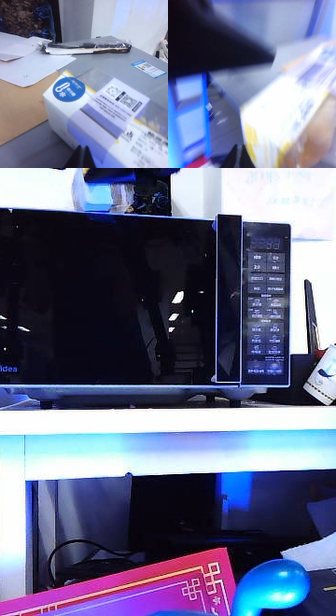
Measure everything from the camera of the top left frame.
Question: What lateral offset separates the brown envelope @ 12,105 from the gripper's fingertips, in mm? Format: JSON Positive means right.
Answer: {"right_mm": -104}

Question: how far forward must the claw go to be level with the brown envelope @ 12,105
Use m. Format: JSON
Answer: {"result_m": 0.103}

